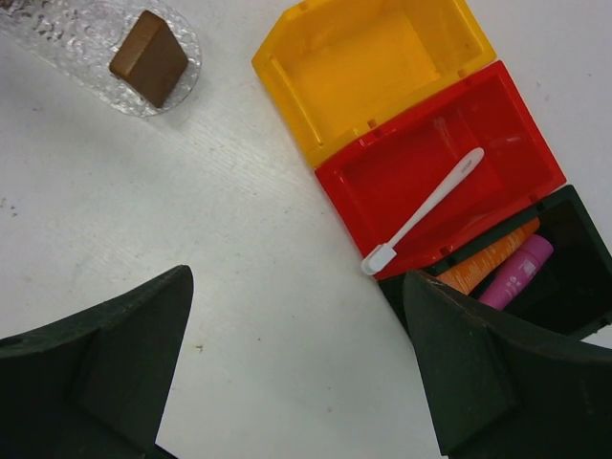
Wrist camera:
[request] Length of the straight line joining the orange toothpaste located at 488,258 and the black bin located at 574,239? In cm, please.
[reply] Close to 7.6 centimetres.
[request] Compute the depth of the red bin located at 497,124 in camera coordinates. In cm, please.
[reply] It's about 34.7 centimetres away.
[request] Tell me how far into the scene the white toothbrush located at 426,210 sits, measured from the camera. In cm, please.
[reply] 35.3 centimetres, roughly.
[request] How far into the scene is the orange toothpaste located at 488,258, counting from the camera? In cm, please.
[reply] It's 34.8 centimetres away.
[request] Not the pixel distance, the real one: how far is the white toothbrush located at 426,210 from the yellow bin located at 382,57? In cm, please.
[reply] They're about 16.6 centimetres apart.
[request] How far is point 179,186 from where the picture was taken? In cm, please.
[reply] Roughly 38.2 centimetres.
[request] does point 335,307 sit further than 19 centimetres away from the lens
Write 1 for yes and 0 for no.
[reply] 1
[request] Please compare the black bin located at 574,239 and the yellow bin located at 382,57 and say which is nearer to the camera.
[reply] That would be the black bin.
